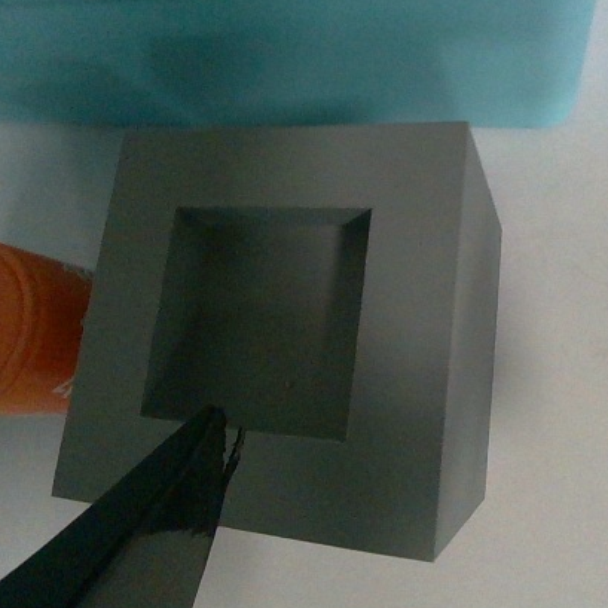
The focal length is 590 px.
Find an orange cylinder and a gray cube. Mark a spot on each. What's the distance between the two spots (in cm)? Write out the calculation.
Orange cylinder: pixel (0, 308), depth ≈ 15.5 cm
Gray cube: pixel (298, 278), depth ≈ 14.4 cm
Difference across the image ≈ 8.1 cm
Depth difference = 15.5 - 14.4 = 1.1 cm
Distance = sqrt(difference across the image^2 + depth difference^2) = sqrt(8.1^2 + 1.1^2) = 8.2 cm
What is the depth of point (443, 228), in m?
0.126
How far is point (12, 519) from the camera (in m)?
0.232
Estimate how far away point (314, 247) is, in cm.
14.5
